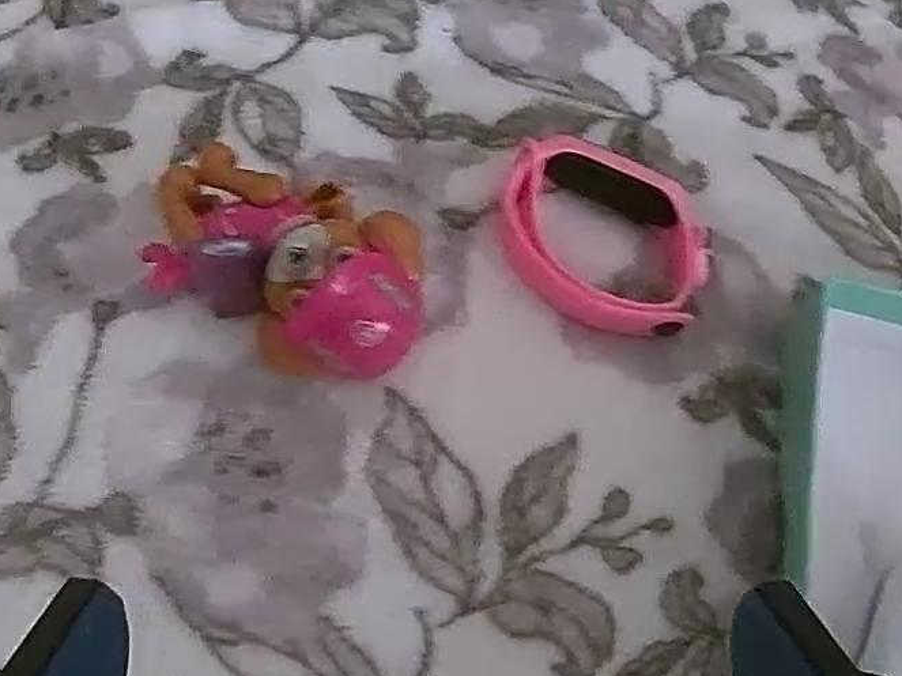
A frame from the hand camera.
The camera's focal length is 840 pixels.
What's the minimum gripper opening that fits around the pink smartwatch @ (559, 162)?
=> 6.1 centimetres
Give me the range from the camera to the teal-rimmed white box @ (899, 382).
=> 22.5 centimetres
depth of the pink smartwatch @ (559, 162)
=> 23.6 centimetres
